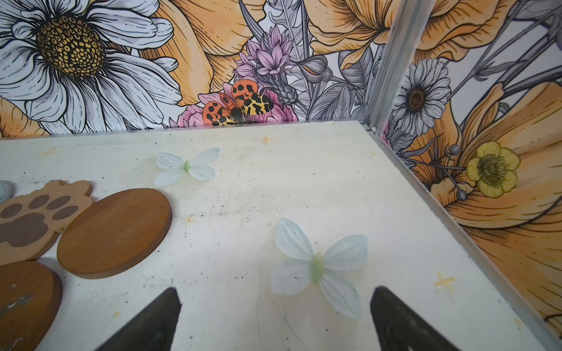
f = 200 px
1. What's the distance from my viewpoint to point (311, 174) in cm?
30.3 cm
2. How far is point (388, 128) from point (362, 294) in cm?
37.4 cm
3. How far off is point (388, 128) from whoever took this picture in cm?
43.9 cm
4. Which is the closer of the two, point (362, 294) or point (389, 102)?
Point (362, 294)
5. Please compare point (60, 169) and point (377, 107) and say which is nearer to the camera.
Point (60, 169)
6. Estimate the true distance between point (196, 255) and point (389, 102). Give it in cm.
45.4 cm
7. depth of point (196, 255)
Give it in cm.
21.0 cm
